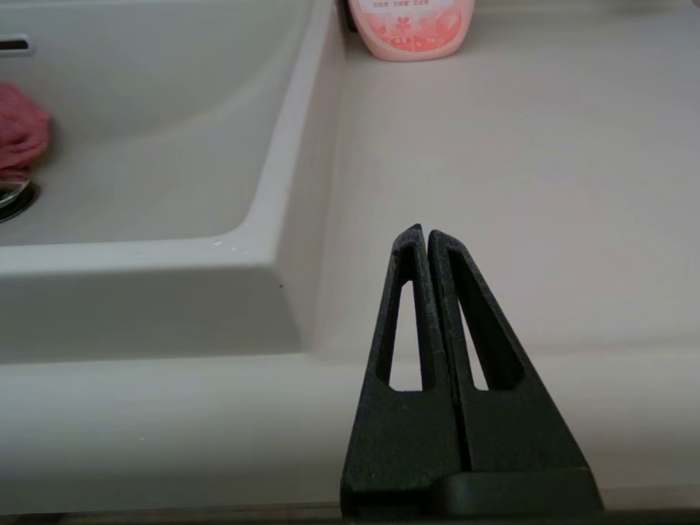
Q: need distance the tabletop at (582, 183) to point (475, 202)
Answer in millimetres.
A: Roughly 69 millimetres
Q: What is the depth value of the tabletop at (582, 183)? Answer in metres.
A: Roughly 0.274 metres
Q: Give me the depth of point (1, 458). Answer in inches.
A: Roughly 7.9 inches
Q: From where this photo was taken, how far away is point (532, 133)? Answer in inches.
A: Roughly 12.4 inches
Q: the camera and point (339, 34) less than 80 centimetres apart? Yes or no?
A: Yes
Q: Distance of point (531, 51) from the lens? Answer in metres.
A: Roughly 0.397 metres
